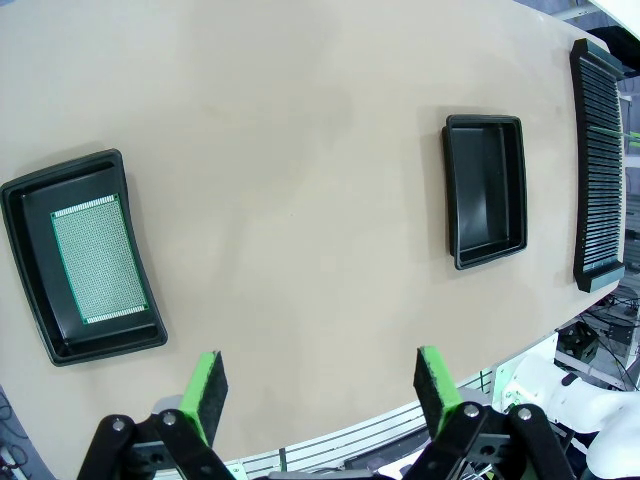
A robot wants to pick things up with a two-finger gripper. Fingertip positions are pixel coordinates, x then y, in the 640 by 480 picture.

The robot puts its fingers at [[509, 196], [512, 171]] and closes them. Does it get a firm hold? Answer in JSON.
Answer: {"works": false, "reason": "too_narrow"}

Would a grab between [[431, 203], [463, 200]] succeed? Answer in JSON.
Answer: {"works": true}

